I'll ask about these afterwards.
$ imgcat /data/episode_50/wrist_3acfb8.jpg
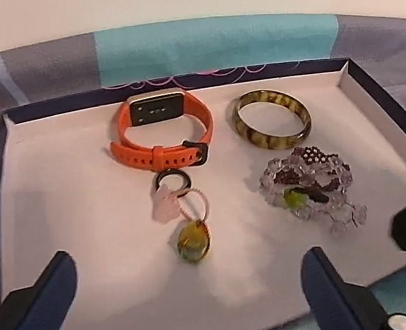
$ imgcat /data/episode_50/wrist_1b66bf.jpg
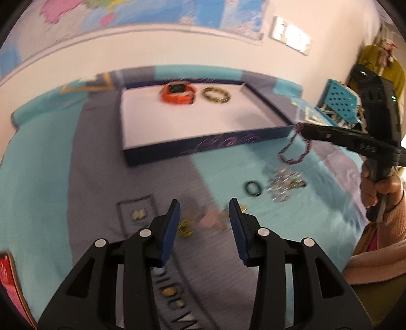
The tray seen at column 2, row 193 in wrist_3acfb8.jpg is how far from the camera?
7.4 in.
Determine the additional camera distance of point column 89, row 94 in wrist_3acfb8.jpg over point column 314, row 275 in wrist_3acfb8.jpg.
Approximately 5.3 in.
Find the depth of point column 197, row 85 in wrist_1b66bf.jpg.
Close to 12.4 in.
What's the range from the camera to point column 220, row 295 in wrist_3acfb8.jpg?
Roughly 6.8 in.
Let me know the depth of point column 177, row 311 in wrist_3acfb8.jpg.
About 6.5 in from the camera.
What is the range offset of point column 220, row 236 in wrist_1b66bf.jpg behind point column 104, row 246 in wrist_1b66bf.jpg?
Approximately 3.2 in.
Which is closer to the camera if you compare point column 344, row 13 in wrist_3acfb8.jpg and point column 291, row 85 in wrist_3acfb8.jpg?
That would be point column 291, row 85 in wrist_3acfb8.jpg.
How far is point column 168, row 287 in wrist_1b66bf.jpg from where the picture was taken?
About 3.9 in.
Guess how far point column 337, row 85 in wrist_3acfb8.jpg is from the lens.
I'd estimate 12.2 in.
